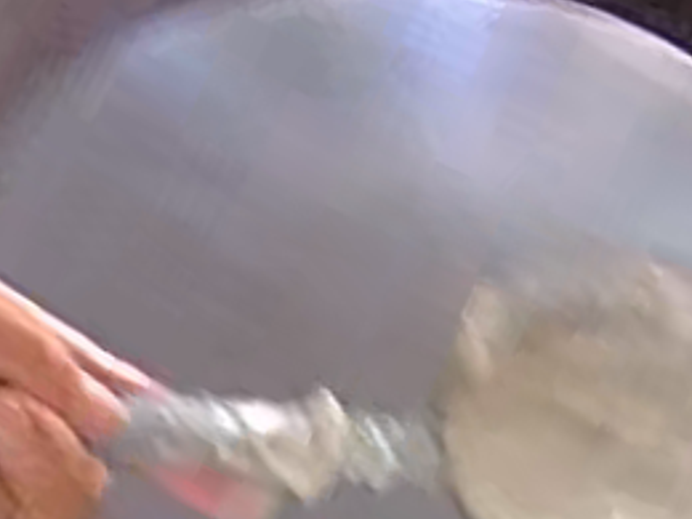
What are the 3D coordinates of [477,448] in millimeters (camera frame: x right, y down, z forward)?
(34, 50, 445)

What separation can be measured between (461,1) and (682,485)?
48.7cm

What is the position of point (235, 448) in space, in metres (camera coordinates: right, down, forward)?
(-0.027, 0.046, 0.403)

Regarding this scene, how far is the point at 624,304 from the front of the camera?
464 millimetres

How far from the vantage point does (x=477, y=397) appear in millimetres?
449

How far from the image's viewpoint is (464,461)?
44.5cm

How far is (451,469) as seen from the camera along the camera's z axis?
445 millimetres

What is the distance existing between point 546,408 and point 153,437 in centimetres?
11.2

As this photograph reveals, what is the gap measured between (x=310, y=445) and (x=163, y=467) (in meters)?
0.038

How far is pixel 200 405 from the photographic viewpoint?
403mm

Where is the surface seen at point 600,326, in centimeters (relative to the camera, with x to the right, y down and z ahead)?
(6.9, 1.8, 46.5)

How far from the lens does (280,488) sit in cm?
40.4

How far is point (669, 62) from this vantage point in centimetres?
85.1

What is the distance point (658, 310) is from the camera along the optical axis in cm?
46.2

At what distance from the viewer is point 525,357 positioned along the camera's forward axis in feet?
1.482

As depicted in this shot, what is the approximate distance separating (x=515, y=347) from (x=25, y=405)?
0.502 ft
